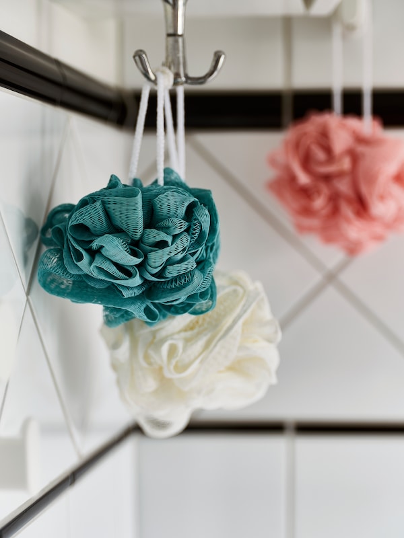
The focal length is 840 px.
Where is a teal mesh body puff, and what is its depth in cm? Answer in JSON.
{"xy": [135, 250], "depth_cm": 50.8}
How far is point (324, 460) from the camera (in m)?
0.795
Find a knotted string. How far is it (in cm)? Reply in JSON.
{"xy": [161, 134], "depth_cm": 55.5}
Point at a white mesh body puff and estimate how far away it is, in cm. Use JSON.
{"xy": [197, 358], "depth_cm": 56.0}
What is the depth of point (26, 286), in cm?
55.1
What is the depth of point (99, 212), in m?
0.501
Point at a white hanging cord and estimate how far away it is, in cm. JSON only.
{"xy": [161, 90], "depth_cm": 55.6}
